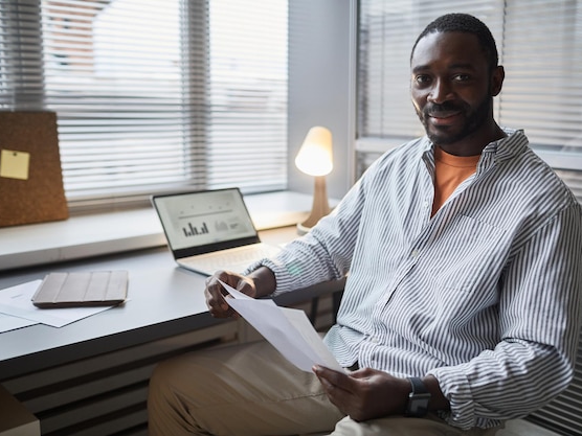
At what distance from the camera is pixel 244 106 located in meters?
2.74

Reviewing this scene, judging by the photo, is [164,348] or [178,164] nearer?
[164,348]

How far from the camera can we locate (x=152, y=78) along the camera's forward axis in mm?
2440

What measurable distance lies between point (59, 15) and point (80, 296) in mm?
1118

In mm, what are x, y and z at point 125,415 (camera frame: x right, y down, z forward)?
(-516, 615, 2086)

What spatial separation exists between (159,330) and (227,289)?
7.0 inches

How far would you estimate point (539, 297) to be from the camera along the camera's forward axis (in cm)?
120

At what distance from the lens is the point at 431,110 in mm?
1451

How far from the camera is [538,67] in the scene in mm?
1879

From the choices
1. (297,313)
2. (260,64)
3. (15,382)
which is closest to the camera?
(297,313)

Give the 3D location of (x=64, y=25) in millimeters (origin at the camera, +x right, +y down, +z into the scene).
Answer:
(-744, -632, 2208)

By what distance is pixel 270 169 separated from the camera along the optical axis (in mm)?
2871

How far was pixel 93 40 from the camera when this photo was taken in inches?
90.1

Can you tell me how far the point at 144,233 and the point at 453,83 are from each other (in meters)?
1.07

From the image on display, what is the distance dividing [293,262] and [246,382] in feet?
1.05

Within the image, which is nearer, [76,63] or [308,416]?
[308,416]

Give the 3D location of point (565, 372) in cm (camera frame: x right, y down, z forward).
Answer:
(48, 27, 116)

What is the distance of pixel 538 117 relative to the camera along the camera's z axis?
1905 mm

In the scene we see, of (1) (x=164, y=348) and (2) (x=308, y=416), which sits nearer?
(2) (x=308, y=416)

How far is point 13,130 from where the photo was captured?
81.2 inches

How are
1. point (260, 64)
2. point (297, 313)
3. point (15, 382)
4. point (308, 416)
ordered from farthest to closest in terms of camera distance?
point (260, 64), point (15, 382), point (308, 416), point (297, 313)

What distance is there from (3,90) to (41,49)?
18 cm

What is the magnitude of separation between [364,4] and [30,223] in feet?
4.39
